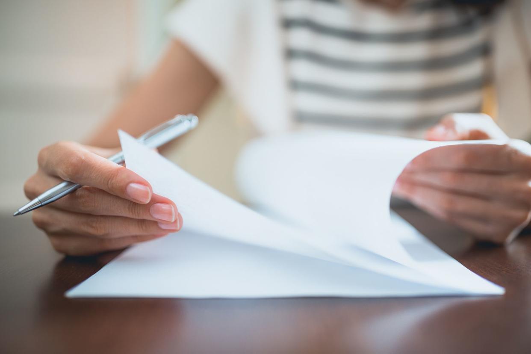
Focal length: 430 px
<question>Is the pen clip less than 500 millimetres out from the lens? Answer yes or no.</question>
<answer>yes</answer>
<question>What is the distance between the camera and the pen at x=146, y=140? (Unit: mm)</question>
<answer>252</answer>
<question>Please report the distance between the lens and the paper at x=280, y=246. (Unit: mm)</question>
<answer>234</answer>
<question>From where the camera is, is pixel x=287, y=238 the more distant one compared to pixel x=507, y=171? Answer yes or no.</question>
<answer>no</answer>
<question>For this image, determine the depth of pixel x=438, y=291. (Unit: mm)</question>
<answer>193</answer>
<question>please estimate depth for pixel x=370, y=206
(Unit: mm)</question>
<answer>219</answer>
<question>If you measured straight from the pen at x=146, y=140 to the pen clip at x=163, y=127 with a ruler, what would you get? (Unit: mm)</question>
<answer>12</answer>
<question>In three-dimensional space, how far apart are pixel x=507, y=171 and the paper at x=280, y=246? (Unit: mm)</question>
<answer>151</answer>
